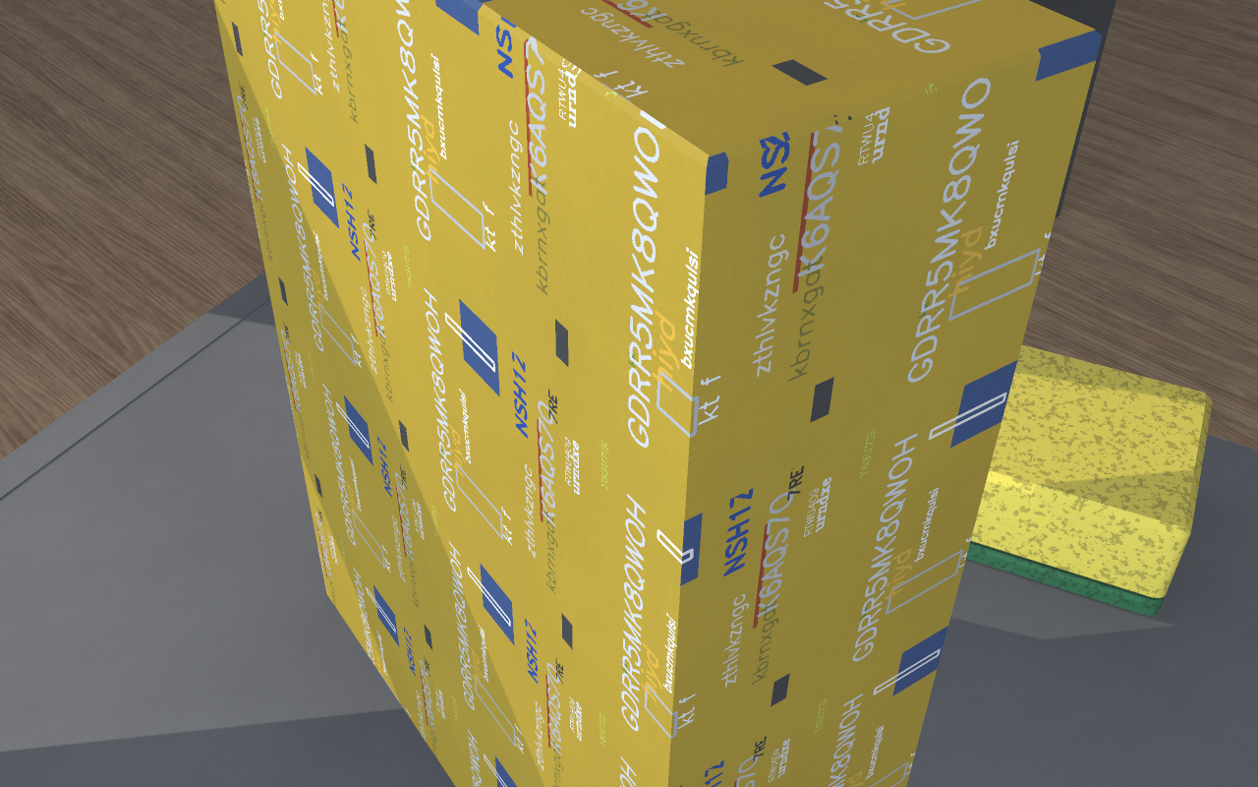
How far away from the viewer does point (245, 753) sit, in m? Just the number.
0.304
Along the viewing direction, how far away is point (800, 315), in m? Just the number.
0.146
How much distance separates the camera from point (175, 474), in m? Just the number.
0.379
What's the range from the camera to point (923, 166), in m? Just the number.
0.144
